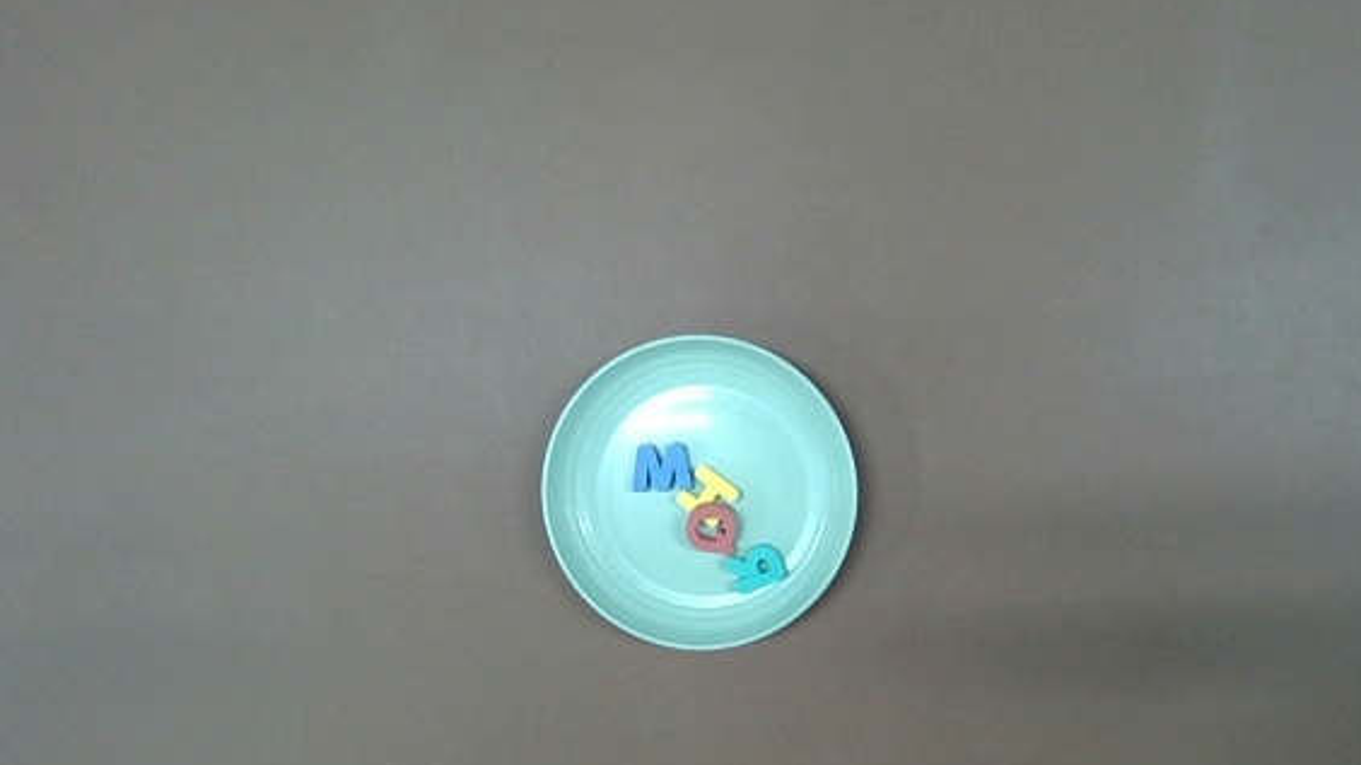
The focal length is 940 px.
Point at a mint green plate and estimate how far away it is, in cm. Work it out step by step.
Location: (592, 549)
Edge pixels: (541, 493), (857, 493)
Apparent size = 857 - 541 = 316 px
Real size ~ 20.0 cm
Depth = focal length * real size / apparent size = 940 * 20.0 / 316 = 59.5 cm
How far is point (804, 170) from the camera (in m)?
0.60
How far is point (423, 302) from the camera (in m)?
0.61
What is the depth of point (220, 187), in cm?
61.1
